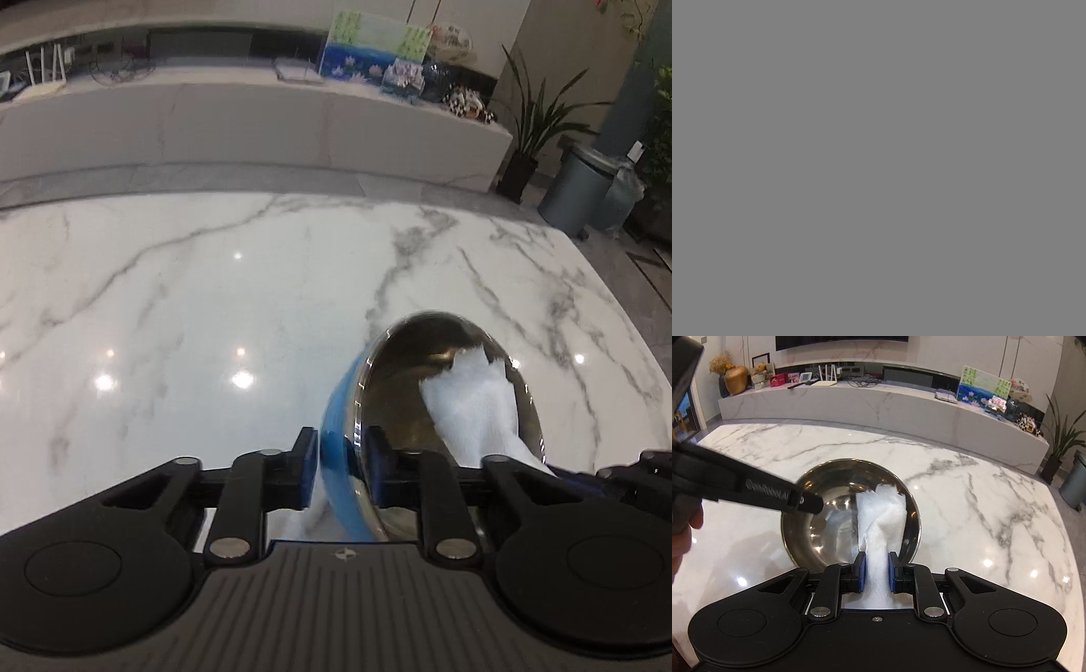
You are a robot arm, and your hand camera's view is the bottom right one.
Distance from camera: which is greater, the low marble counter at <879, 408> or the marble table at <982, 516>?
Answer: the low marble counter
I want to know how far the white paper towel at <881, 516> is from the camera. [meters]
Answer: approx. 0.151 meters
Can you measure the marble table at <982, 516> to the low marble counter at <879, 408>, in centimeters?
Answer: approx. 120.6 centimeters
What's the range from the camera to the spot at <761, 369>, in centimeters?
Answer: approx. 130.0 centimeters
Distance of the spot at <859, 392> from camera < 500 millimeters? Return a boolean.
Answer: false
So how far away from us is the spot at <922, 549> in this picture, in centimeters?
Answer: approx. 24.1 centimeters
